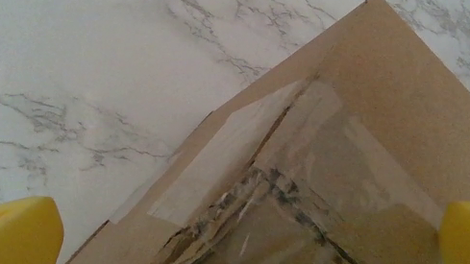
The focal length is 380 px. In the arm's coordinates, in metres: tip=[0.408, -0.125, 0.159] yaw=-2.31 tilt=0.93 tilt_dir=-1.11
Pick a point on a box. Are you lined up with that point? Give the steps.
Box: at (289, 220)
Going straight down, the gripper lands at: (250, 220)
Offset right in the image ≈ -0.001 m
Offset up in the image ≈ -0.001 m
Image right, in the arm's axes = (cos(yaw), sin(yaw)) = (cos(-2.31), sin(-2.31)) = (-0.674, -0.739)
Image up, in the arm's axes = (-sin(yaw), cos(yaw)) = (0.739, -0.674)
Move = offset right × image right + offset up × image up = -0.001 × (-0.674, -0.739) + (-0.001) × (0.739, -0.674) = (0.000, 0.001) m
New position = tip + move = (0.408, -0.125) + (0.000, 0.001) = (0.408, -0.124) m
Distance to move = √(0.000² + 0.001²) = 0.001 m
Lined up (within 0.02 m)? 0.001 < 0.02, so yes
